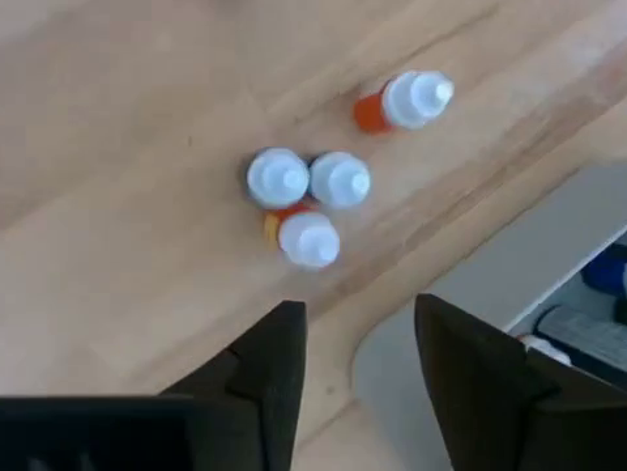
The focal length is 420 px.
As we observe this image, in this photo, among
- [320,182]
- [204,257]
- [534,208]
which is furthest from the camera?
[534,208]

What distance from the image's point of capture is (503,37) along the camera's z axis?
18.5cm

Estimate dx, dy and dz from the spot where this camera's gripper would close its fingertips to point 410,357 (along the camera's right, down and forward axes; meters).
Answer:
(0.024, 0.027, 0.049)

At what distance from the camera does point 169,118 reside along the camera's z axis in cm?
14.8

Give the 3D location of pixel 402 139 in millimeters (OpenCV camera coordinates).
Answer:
(38, -40, 178)

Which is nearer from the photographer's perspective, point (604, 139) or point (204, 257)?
point (204, 257)

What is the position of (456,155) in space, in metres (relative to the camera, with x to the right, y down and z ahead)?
(0.064, -0.036, 0.187)

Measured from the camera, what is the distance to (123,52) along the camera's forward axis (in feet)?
0.461

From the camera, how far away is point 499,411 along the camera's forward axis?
0.216 feet

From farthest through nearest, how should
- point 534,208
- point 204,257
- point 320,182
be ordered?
point 534,208, point 204,257, point 320,182

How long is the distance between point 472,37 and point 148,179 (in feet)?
0.476

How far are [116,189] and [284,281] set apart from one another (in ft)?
0.230

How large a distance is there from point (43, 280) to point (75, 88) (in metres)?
0.064

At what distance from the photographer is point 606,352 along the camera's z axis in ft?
0.591

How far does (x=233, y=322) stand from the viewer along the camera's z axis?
0.551ft

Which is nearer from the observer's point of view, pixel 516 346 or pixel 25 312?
pixel 516 346

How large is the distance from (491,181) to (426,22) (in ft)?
0.247

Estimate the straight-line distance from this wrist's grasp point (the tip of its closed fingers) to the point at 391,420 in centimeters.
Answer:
6.7

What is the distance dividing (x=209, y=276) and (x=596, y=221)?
0.487ft

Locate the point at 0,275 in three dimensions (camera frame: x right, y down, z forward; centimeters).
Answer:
(-10.2, 1.3, 13.9)

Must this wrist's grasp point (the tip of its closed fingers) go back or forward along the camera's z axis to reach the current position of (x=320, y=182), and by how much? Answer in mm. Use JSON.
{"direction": "forward", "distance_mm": 22}

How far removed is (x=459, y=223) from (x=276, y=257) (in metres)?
0.086

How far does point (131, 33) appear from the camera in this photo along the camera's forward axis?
14.0cm

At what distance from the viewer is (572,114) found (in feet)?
0.670

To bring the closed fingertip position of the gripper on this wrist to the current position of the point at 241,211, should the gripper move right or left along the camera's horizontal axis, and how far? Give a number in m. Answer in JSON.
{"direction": "left", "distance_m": 0.040}

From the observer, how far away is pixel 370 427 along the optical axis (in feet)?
0.646
